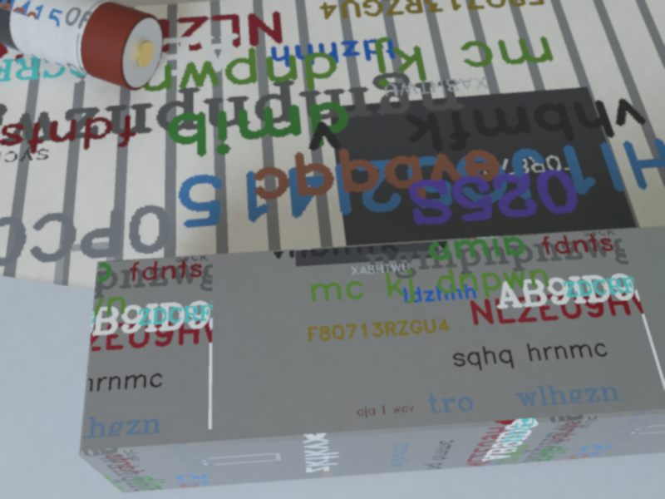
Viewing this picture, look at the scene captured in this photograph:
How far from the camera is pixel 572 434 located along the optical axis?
17.3cm

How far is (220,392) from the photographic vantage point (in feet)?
0.539

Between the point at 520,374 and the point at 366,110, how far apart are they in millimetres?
120

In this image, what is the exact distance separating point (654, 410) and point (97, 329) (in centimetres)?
12.6

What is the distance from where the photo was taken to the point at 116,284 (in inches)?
6.98

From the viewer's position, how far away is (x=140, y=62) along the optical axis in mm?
248

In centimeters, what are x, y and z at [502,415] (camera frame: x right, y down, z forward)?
(3.7, 3.6, 16.2)

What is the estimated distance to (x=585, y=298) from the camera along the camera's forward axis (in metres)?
0.176

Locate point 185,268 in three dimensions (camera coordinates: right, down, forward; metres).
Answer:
(-0.035, 0.004, 0.180)

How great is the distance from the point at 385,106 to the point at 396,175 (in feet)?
0.095

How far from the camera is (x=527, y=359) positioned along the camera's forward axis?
0.168 metres

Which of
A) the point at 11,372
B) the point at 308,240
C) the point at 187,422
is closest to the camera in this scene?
the point at 187,422

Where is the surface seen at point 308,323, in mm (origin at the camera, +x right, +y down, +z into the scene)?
(-5, 17, 172)

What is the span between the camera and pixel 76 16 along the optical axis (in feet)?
0.791

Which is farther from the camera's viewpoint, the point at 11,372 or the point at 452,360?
the point at 11,372

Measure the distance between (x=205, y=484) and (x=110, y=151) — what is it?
11.5 cm

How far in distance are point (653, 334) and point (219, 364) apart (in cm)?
10.0

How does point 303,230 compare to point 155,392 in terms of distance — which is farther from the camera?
point 303,230

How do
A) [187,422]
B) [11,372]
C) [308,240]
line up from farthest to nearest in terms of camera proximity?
[308,240] > [11,372] > [187,422]

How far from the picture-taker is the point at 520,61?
0.266 meters

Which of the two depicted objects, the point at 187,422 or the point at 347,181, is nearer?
the point at 187,422

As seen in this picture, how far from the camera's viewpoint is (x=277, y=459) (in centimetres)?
17.3
